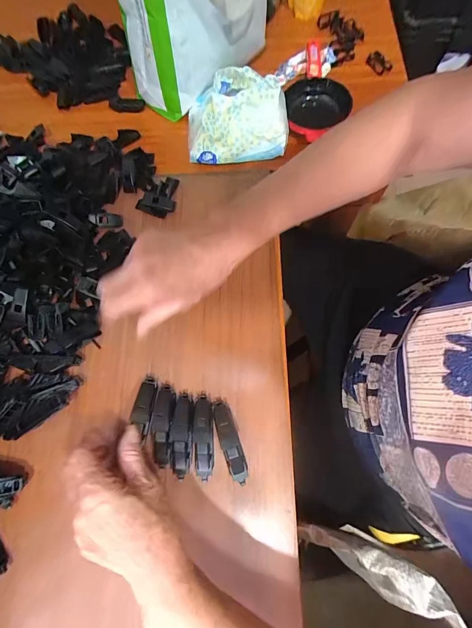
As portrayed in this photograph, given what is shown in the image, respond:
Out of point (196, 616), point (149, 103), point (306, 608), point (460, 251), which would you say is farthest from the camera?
point (306, 608)

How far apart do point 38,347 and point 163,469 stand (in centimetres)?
19.6

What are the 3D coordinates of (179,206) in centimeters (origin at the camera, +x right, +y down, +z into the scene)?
(-7.4, -14.1, 42.0)

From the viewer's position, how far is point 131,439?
0.306 m

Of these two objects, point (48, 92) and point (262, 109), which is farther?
point (48, 92)

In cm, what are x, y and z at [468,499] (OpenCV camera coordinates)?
(15.6, 12.4, 21.5)

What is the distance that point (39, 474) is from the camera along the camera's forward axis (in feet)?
1.109

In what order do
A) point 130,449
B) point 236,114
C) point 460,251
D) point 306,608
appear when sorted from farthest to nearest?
point 306,608
point 460,251
point 236,114
point 130,449

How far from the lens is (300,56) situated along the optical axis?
18.95 inches

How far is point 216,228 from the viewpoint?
0.297 metres

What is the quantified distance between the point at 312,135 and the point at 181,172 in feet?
0.603

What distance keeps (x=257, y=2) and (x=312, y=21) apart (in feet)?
0.589

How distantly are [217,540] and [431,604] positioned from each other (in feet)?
0.803

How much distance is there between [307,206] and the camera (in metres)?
0.299

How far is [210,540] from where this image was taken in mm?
313

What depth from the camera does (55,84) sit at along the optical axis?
0.488m

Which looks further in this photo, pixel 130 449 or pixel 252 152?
pixel 252 152

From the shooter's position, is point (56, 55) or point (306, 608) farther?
point (306, 608)

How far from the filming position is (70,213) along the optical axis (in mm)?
392

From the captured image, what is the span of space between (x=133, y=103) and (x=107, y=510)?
0.516 meters

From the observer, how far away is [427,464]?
0.250 metres

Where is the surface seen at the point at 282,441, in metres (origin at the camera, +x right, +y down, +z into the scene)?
(0.049, 0.133, 0.335)

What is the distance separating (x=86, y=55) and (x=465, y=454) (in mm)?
690
